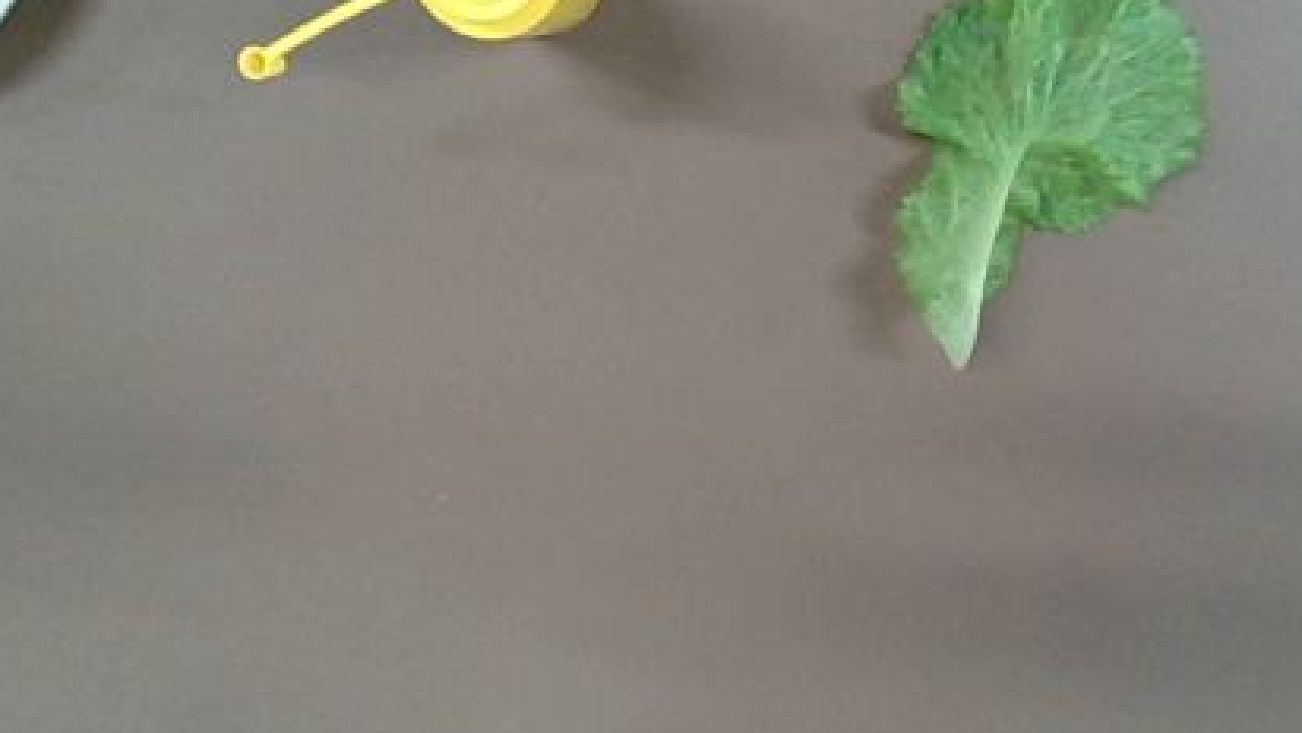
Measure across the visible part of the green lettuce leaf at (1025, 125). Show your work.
Physical span ~ 14.4 cm
Endpoints: (900, 236), (1169, 0)
Apparent span = sqrt((1169 - 900)**2 + (236 - 0)**2) = 358 px
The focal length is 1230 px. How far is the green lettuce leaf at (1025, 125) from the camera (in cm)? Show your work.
Distance from the camera = focal length * physical span / apparent span = 1230 * 14.4 / 358 = 49.5 cm
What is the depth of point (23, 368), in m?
0.530
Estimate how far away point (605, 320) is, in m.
0.529
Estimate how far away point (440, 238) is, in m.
0.519
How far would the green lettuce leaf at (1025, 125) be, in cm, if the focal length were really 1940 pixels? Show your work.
Distance from the camera = focal length * physical span / apparent span = 1940 * 14.4 / 358 = 78.0 cm
